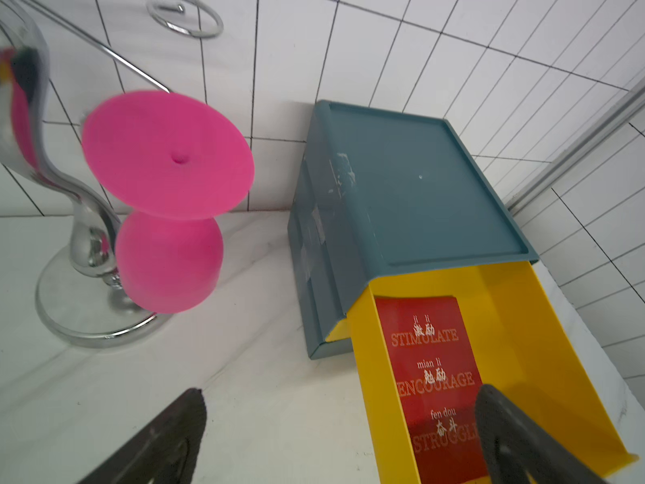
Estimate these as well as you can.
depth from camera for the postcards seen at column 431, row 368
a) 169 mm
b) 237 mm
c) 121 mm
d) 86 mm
b
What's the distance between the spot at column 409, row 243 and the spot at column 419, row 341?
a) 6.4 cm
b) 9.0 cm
b
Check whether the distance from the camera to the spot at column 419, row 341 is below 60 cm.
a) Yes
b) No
a
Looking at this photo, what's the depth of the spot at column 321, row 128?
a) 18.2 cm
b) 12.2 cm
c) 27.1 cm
c
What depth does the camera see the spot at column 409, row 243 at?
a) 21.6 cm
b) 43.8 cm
a
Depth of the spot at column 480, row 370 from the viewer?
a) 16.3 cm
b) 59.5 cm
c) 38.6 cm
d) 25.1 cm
d
